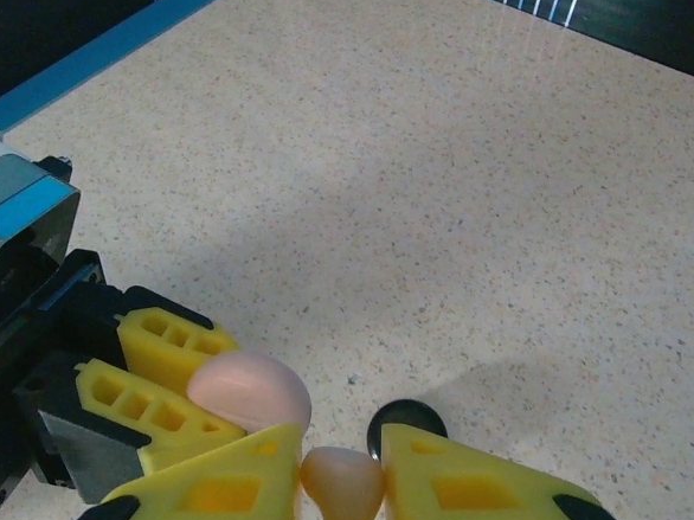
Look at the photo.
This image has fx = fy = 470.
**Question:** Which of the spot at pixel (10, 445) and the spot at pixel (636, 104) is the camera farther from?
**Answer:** spot at pixel (636, 104)

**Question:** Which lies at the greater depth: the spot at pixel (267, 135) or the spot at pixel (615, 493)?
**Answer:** spot at pixel (267, 135)

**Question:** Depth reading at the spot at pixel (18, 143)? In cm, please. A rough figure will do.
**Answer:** 48

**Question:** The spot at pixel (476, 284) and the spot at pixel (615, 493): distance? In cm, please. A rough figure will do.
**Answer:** 15

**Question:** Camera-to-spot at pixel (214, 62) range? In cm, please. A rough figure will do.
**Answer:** 52

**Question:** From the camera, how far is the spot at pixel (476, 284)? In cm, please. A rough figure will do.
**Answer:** 35

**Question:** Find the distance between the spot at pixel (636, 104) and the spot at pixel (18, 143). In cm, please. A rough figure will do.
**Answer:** 61

